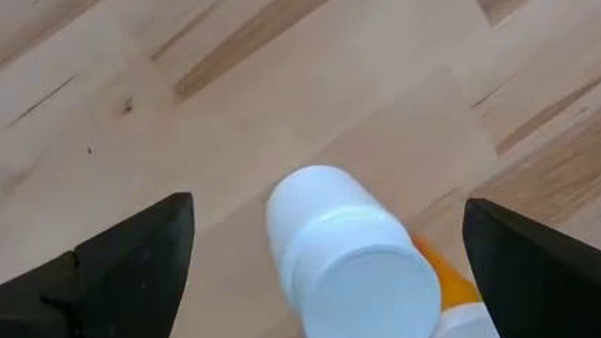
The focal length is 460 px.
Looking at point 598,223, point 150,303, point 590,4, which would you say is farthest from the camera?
point 598,223

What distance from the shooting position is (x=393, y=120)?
0.178 meters

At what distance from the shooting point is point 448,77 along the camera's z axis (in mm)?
178

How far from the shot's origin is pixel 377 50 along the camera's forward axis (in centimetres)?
17.1

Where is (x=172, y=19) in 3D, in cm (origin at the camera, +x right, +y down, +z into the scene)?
(-4.5, -5.2, 15.6)

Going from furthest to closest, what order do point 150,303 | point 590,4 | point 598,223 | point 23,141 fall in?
point 598,223
point 590,4
point 23,141
point 150,303

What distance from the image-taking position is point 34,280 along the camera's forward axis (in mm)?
65

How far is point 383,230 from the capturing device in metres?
0.120

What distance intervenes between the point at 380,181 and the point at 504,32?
0.248 feet

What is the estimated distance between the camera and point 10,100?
15.4 centimetres

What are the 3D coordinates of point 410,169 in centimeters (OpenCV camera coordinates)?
(4.3, 0.0, 18.4)

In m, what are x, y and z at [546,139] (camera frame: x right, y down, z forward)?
(0.101, -0.013, 0.191)

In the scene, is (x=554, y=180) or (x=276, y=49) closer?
(x=276, y=49)

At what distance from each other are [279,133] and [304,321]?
7.8cm

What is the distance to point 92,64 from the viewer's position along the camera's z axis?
156 mm

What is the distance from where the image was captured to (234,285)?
183 millimetres

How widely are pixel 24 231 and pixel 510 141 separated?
0.619ft

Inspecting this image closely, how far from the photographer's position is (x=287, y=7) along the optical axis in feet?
0.530

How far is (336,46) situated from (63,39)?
95 millimetres

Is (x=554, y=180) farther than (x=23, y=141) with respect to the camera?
Yes

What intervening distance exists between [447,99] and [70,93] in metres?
0.139

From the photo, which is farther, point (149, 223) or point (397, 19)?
point (397, 19)

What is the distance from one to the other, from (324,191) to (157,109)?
0.218 feet
